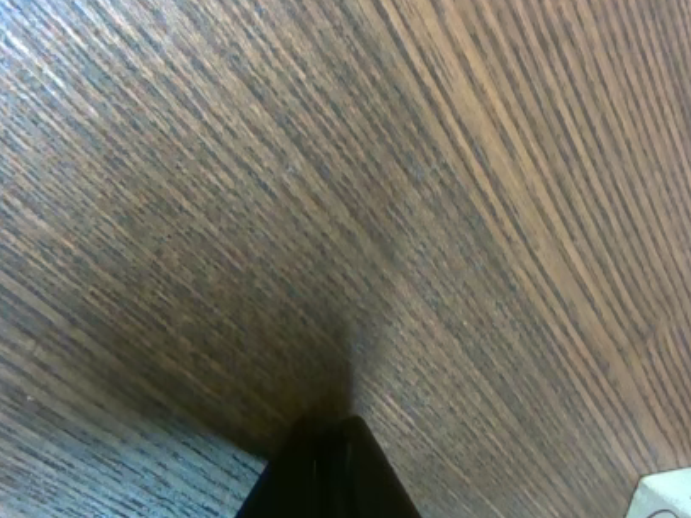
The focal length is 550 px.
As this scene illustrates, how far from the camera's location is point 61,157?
6.8 cm

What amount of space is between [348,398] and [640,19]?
0.089 m

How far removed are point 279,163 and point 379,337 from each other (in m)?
0.036

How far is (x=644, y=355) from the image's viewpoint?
5.29 inches

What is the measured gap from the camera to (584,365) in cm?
12.6

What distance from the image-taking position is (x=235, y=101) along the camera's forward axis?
0.076m

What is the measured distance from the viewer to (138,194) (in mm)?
74

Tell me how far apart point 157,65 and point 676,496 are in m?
0.157

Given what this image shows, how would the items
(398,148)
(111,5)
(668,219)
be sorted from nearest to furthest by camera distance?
(111,5) → (398,148) → (668,219)

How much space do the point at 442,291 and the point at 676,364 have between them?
0.080 m

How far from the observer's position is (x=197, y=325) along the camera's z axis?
0.083 metres

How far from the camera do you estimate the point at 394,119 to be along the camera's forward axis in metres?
0.087

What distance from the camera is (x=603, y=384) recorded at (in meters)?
0.131

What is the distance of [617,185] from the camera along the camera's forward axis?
11.3cm

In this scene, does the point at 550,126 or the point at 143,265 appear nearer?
the point at 143,265

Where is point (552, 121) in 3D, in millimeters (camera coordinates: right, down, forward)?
(38, -25, 101)

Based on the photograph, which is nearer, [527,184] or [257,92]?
[257,92]

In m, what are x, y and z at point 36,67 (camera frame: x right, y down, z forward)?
(-0.037, -0.023, 0.064)

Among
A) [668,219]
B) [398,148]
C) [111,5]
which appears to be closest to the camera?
[111,5]

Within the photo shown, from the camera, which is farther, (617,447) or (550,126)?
(617,447)

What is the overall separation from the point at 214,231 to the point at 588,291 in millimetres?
82

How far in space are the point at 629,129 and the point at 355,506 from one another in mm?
90

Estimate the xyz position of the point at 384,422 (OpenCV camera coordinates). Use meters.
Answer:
(0.007, 0.031, 0.104)
